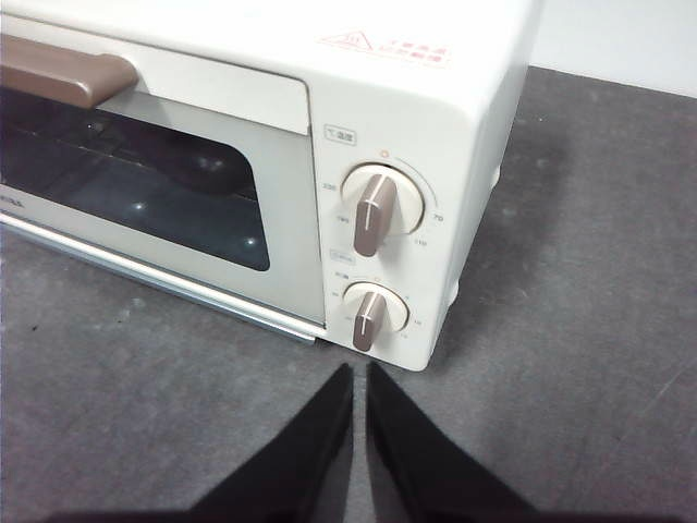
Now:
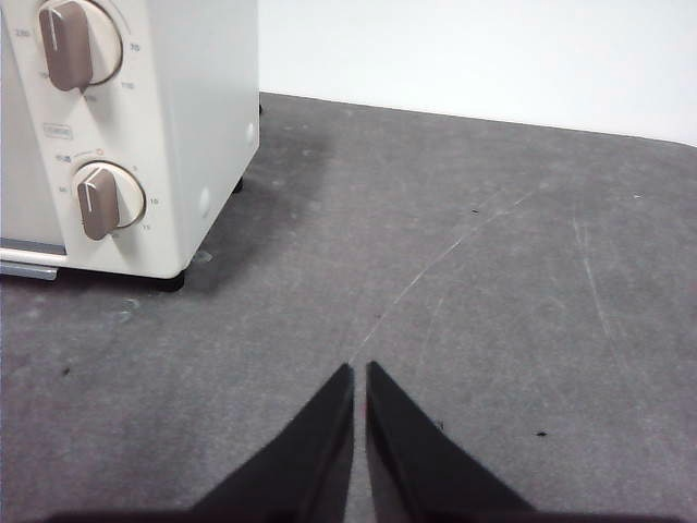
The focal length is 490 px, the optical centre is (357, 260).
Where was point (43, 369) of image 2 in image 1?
hidden
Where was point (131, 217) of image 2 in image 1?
[392, 327]
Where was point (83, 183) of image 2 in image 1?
[361, 315]
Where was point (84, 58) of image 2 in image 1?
[387, 225]
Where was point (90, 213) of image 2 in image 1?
[362, 335]
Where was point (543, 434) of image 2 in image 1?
out of view
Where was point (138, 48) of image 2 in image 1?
[441, 219]
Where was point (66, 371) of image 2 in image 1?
hidden
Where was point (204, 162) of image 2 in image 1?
[461, 261]
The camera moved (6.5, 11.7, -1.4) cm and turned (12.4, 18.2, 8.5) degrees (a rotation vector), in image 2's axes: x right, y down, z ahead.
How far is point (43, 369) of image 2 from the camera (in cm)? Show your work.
In image 1: hidden, so can't triangulate
Depth ≈ 25.2 cm
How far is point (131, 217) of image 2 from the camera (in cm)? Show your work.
In image 1: (392, 327)
Lens distortion: small
Corrected for the turn = (392, 327) rotated by (-12.4, -18.2, -8.5) degrees = (250, 450)
Shift in y = 450 - 217 = 233 px
Pixels from centre = 450 - 260 = 190 px
Depth = (focal length * move down - pixels from centre * move ahead) / shift = (490 * 11.7 - 190 * (-1.4)) / 233 = (5733 - (-266)) / 233 = 5999 / 233 = 25.7 cm
